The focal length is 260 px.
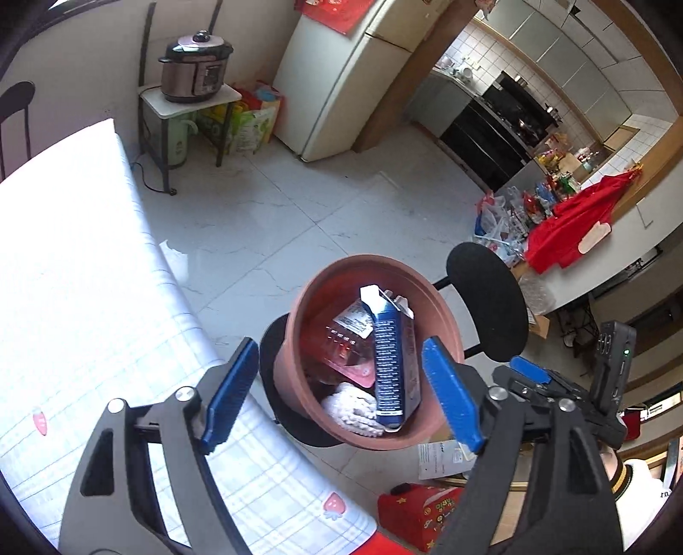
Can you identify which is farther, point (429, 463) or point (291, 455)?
point (429, 463)

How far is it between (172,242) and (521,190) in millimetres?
3096

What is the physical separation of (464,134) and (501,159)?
0.499 metres

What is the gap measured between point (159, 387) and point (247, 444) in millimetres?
84

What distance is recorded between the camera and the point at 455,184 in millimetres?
2317

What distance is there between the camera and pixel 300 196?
132.8cm

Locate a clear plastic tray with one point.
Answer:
(350, 342)

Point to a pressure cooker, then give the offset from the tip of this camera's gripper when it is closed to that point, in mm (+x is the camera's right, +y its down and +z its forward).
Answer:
(197,73), offset (-515, -750, 488)

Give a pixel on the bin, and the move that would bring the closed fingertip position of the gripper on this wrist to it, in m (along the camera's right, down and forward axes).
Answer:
(299, 325), offset (-0.044, 0.018, 0.139)

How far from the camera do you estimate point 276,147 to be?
1435 mm

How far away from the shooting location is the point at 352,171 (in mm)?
1628

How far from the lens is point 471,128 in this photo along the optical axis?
228.9cm

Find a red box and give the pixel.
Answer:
[418, 512]

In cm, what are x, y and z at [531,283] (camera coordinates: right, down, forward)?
(131.9, 6.2, 148.8)

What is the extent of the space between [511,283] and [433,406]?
260 millimetres

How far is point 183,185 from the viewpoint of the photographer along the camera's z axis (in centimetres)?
104.3

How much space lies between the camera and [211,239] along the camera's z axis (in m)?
1.002

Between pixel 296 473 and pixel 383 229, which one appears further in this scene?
pixel 383 229

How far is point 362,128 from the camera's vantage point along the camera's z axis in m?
1.557

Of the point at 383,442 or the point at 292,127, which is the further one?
the point at 292,127

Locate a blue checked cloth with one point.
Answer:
(86, 299)

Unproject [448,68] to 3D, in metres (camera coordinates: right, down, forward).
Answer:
(1.255, -2.430, 2.193)
